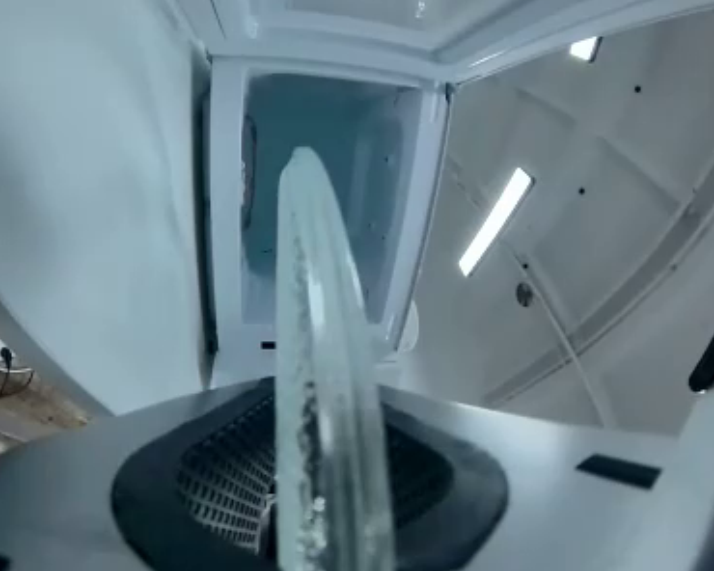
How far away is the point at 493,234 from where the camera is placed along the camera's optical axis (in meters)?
2.603

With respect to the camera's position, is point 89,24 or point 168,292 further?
point 168,292

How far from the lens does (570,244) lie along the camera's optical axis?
252.6 centimetres

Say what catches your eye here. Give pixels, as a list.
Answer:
- plate [323, 377]

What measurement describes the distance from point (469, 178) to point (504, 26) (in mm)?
3991

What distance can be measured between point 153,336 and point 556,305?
3253mm

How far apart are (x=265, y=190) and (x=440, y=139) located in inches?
12.58

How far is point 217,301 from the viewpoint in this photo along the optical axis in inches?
11.44

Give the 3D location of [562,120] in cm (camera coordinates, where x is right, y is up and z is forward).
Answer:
(212.1, 152.2, 238.4)

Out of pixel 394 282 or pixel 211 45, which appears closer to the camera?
pixel 211 45

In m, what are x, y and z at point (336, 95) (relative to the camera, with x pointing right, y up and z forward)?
(-0.025, 0.315, 0.420)

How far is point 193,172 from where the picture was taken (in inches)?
9.26

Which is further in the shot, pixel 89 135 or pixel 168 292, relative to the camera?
pixel 168 292

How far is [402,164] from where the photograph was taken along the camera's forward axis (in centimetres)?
30.2

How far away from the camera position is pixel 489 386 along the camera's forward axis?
327.4cm

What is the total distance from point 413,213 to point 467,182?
3874 millimetres

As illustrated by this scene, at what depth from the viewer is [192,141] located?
21.7 centimetres

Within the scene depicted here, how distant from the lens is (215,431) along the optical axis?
71 mm
